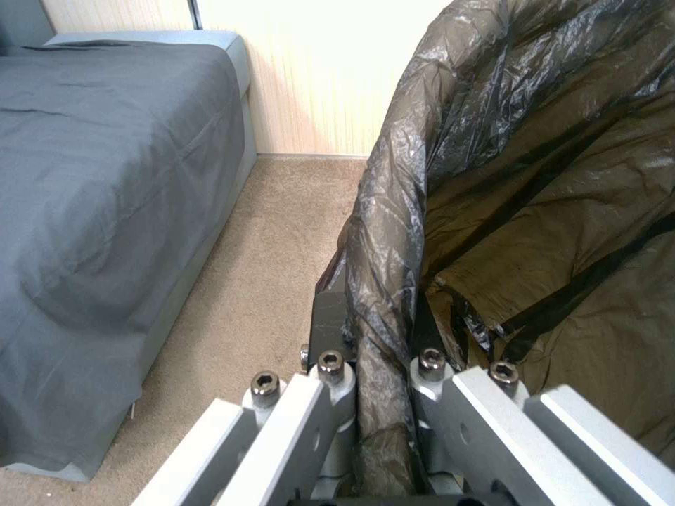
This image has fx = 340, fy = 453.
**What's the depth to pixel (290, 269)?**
31.4 inches

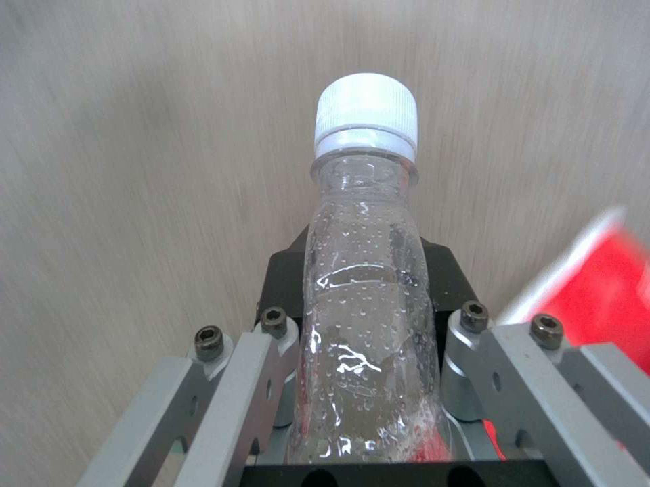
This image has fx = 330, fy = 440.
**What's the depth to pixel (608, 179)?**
7.8 inches

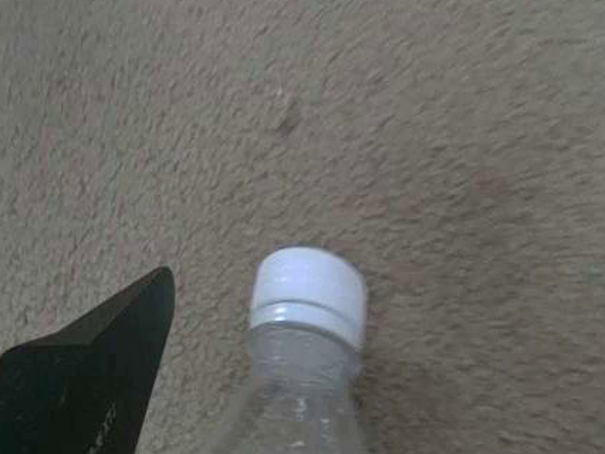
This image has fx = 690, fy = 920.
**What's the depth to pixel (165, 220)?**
10.8 inches

